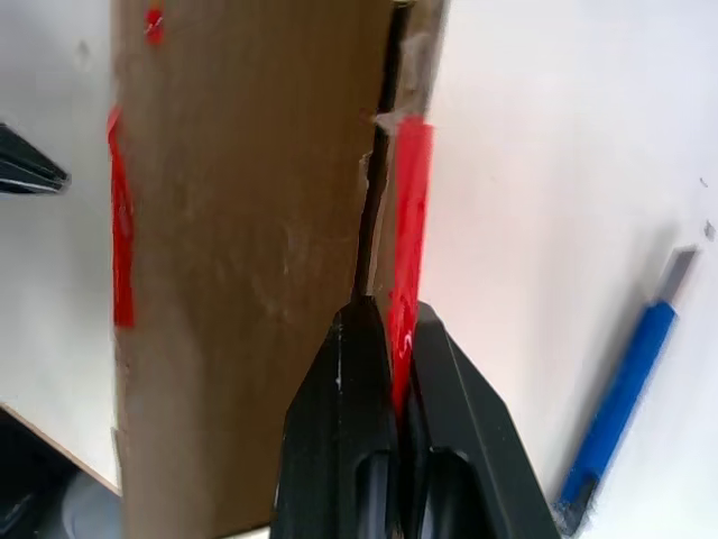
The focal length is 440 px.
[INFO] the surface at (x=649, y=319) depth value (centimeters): 19.8
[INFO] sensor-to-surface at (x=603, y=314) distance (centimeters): 20.3
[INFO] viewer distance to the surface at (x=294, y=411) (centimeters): 6.2
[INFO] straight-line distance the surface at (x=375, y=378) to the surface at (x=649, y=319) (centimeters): 18.7
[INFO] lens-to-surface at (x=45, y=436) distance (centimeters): 21.5
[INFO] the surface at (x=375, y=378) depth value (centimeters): 6.4
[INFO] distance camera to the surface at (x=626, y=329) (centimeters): 20.4
